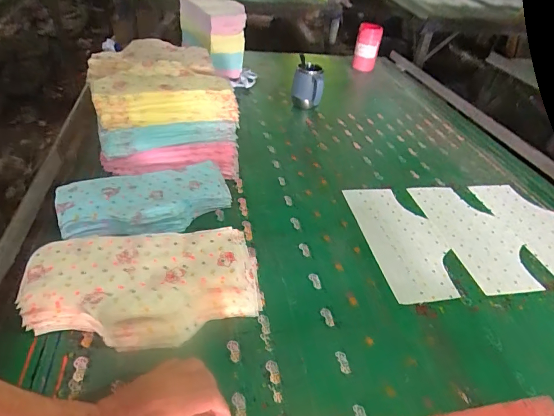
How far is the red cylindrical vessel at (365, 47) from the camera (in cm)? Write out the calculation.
Edge pixels: (373, 23), (362, 72)
Actual size: about 21.7 cm
Size in pixels = sqrt((373 - 362)^2 + (72 - 23)^2) = 50 px
Focal length: about 370 px
Distance from the camera = focal length * actual size / size in pixels = 370 * 21.7 / 50 = 160.6 cm
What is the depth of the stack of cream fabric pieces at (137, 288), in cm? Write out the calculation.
Edge pixels: (15, 300), (257, 283)
Actual size: about 36.4 cm
Size in pixels = sqrt((257 - 15)^2 + (300 - 283)^2) = 243 px
Distance from the camera = focal length * actual size / size in pixels = 370 * 36.4 / 243 = 55.4 cm
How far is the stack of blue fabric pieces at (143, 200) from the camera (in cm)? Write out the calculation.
Edge pixels: (57, 218), (230, 191)
Actual size: about 34.4 cm
Size in pixels = sqrt((230 - 57)^2 + (218 - 191)^2) = 175 px
Distance from the camera = focal length * actual size / size in pixels = 370 * 34.4 / 175 = 72.7 cm
